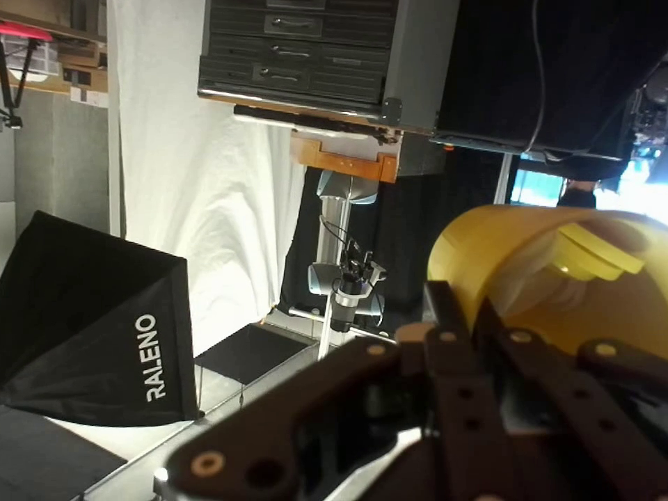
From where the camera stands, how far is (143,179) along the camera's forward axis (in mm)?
1913

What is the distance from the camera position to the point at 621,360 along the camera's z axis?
0.366 ft

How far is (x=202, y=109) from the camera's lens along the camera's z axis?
2.075m

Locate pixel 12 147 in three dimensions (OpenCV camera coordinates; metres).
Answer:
(-2.654, -0.857, 4.377)

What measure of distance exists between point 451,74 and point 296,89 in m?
0.555

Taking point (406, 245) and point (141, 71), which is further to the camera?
point (406, 245)

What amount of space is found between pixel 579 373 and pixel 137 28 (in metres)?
1.898

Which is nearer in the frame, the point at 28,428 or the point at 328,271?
the point at 328,271

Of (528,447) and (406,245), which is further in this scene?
(406,245)

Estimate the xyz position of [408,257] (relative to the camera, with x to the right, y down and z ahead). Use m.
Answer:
(0.395, 0.035, 2.693)

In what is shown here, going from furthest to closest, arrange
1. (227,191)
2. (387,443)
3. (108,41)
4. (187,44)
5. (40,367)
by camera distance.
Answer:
(227,191) > (187,44) > (108,41) > (40,367) > (387,443)

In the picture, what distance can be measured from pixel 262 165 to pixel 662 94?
115.11 inches

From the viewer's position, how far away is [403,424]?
0.409 feet

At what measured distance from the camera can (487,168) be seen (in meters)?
2.434

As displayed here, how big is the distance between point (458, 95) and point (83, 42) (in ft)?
5.558

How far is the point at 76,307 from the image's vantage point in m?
0.889

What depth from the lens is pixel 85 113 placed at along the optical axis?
404.2cm

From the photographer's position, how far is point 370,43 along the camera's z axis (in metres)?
1.396

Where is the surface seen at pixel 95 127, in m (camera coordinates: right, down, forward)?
(-1.831, -0.947, 4.040)

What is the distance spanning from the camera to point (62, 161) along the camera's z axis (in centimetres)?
426.2

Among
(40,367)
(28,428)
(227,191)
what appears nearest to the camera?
(40,367)

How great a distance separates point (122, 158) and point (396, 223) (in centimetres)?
137.7

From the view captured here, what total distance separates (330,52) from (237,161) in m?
1.008
